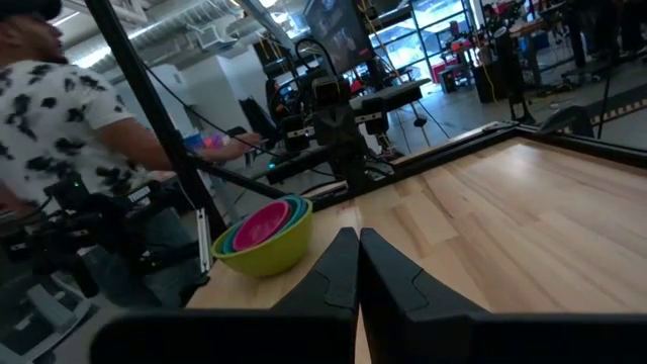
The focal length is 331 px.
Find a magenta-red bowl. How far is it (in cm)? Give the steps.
Position in the image: (260, 223)
Edge pixels: (232, 247), (289, 205)
Size in the image = √((289 - 232)² + (247 - 205)²) = 71 px
Physical size ≈ 12.1 cm
Depth = focal length · physical size / size in the image = 331 · 12.1 / 71 = 56.4 cm
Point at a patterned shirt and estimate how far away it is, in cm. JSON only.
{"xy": [61, 112], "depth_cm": 82.5}
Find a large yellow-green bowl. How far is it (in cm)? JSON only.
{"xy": [271, 254], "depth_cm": 50.3}
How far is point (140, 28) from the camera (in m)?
4.071
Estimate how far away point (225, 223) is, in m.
0.794
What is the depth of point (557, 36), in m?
3.704
